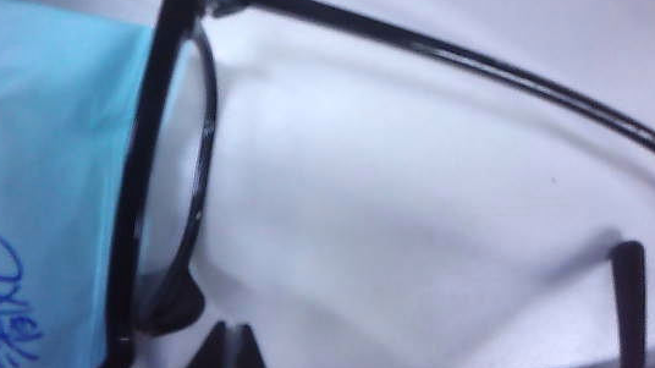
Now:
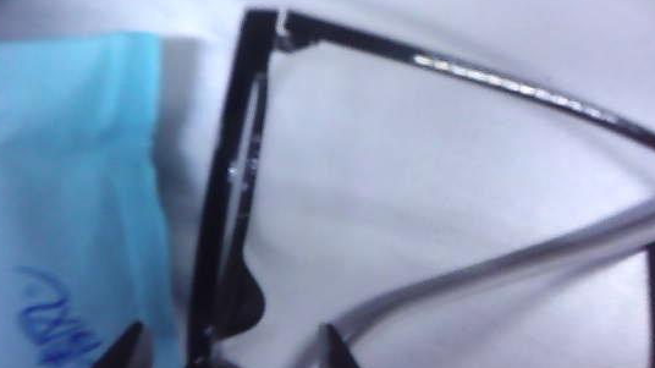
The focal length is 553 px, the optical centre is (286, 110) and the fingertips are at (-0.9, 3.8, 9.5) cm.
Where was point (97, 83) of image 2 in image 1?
[112, 70]
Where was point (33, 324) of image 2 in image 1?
out of view
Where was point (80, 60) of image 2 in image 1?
[99, 39]
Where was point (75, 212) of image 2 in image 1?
[56, 189]
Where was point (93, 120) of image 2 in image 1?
[101, 105]
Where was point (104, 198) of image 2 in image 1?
[88, 186]
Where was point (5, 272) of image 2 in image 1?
out of view
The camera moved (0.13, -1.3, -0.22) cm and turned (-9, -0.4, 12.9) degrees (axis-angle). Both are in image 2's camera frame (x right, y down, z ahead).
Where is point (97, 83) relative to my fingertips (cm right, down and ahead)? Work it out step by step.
Same point in image 1: (112, 70)
Lens distortion: small
Corrected for the turn = (112, 70) rotated by (9, 0.4, -12.9) degrees = (99, 23)
Shift in y = 23 − 83 = -60 px
Pixels from centre = 23 − 110 = -87 px
Depth = (focal length × move down − pixels from centre × move ahead) ÷ shift = (553 × (-1.3) − (-87) × (-0.22)) ÷ (-60) = (-718.9 − 19.14) ÷ (-60) = -738.04 ÷ (-60) = 12.3 cm
Right of the camera = (x − centre x) × depth ÷ focal length = (97 − 286) × 12.3 ÷ 553 = -4.2 cm
Down from the camera = (y − centre y) × depth ÷ focal length = (83 − 110) × 12.3 ÷ 553 = -0.6 cm
From the fingertips = (right, down, depth) − fingertips = (-4.2, -0.6, 12.3) − (-0.9, 3.8, 9.5) = (-3.3, -4.4, 2.8) cm
Is that point where the fingertips would close? no
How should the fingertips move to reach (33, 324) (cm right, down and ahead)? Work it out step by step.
Same point in image 1: out of view, so can't triangulate
Depth by eye ≈ 11.0 cm
Right of the camera = (x − centre x) × depth ÷ focal length = (33 − 286) × 11.0 ÷ 553 = -5.0 cm
Down from the camera = (y − centre y) × depth ÷ focal length = (324 − 110) × 11.0 ÷ 553 = 4.3 cm
From the fingertips = (right, down, depth) − fingertips = (-5.0, 4.3, 11.0) − (-0.9, 3.8, 9.5) = (-4.1, 0.5, 1.5) cm
Is that point where the fingertips would close? maybe
